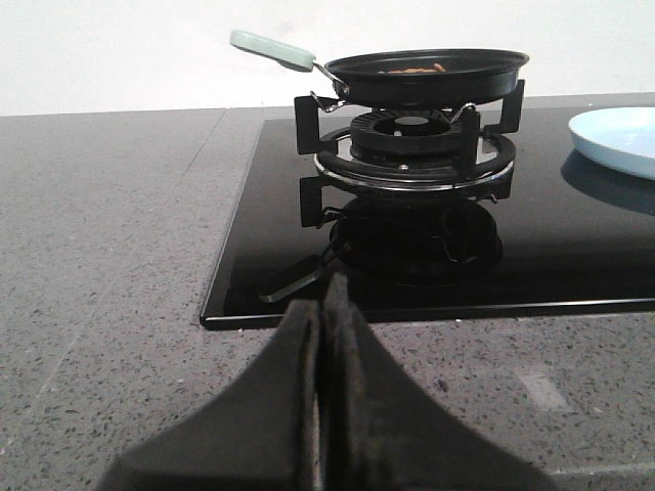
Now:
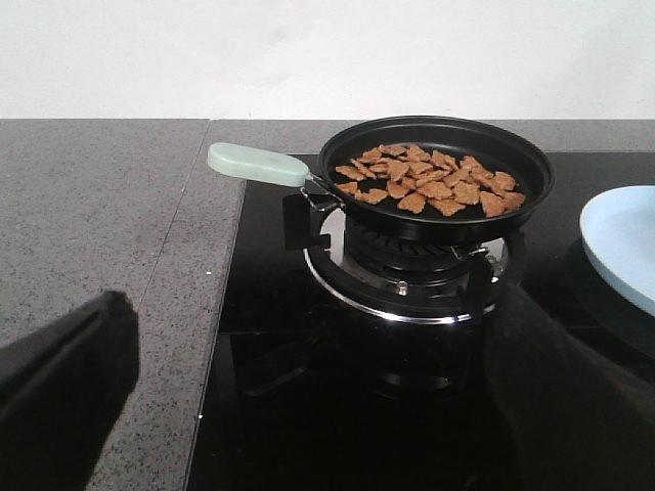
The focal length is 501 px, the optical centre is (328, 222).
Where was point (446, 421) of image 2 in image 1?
[448, 236]
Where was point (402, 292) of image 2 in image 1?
[404, 168]
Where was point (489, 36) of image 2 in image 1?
[471, 20]
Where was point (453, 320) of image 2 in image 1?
[452, 187]
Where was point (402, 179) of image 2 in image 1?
hidden
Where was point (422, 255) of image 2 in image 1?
[419, 137]
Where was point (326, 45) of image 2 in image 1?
[328, 34]
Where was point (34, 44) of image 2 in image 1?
[73, 43]
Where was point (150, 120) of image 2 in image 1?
[172, 110]
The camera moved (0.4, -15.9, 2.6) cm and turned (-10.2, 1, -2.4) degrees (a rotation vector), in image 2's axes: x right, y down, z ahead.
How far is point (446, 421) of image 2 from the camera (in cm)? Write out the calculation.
In image 1: (448, 236)
Lens distortion: small
Corrected for the turn = (448, 236) rotated by (10.2, -1, 2.4) degrees = (441, 151)
Disparity in y = 151 - 421 = -270 px
Pixels from centre = 151 - 222 = -71 px
Depth = (focal length × move down - pixels from centre × move ahead) / disparity = (501 × (-15.9) - (-71) × 2.6) / (-270) = (-7965.9 - (-184.6)) / (-270) = -7781.3 / (-270) = 28.8 cm
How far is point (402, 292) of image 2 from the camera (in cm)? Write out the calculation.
In image 1: (404, 168)
Lens distortion: small
Corrected for the turn = (404, 168) rotated by (10.2, -1, 2.4) degrees = (402, 79)
Disparity in y = 79 - 292 = -213 px
Pixels from centre = 79 - 222 = -143 px
Depth = (focal length × move down - pixels from centre × move ahead) / disparity = (501 × (-15.9) - (-143) × 2.6) / (-213) = (-7965.9 - (-371.8)) / (-213) = -7594.1 / (-213) = 35.7 cm
